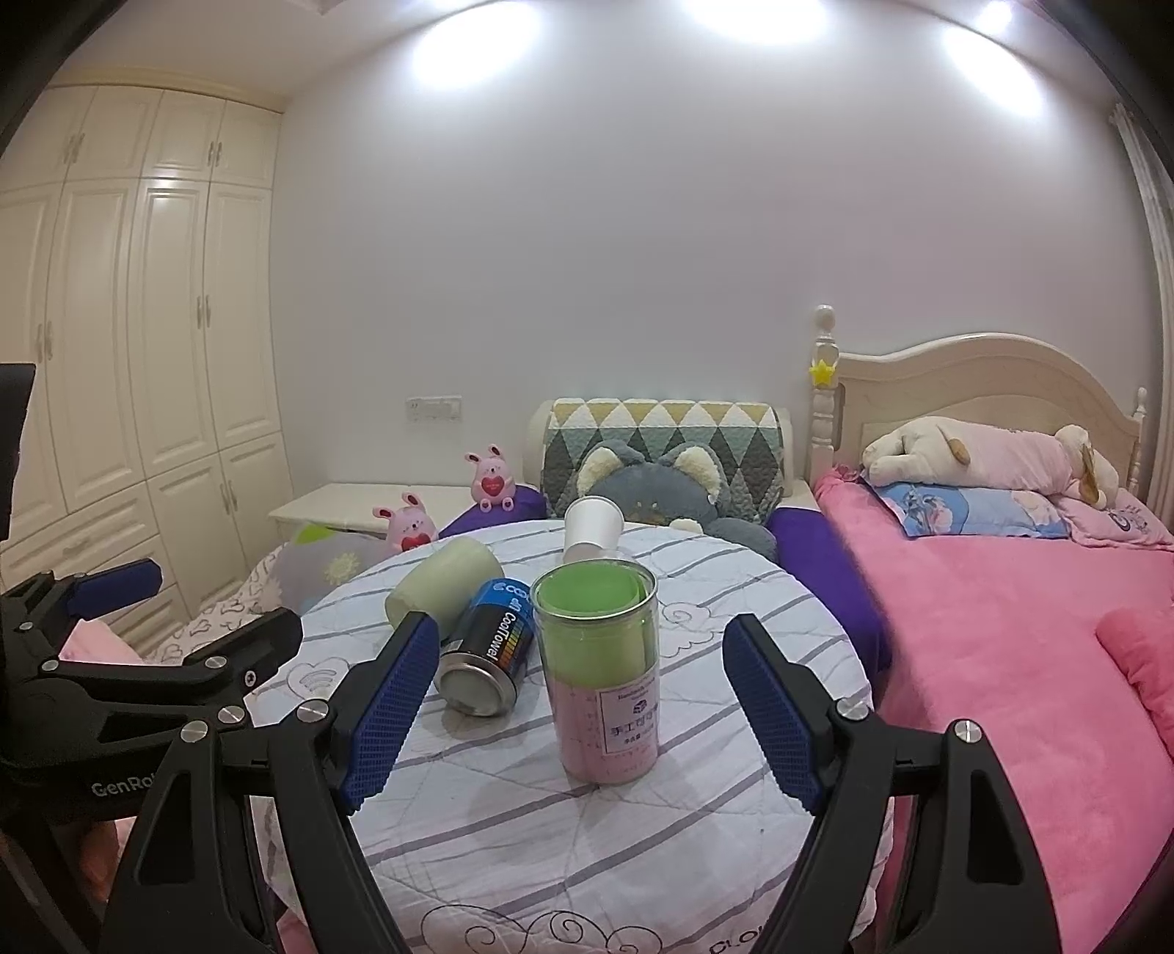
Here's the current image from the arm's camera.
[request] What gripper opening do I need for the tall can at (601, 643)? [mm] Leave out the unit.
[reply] 61
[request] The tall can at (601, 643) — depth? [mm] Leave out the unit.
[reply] 211
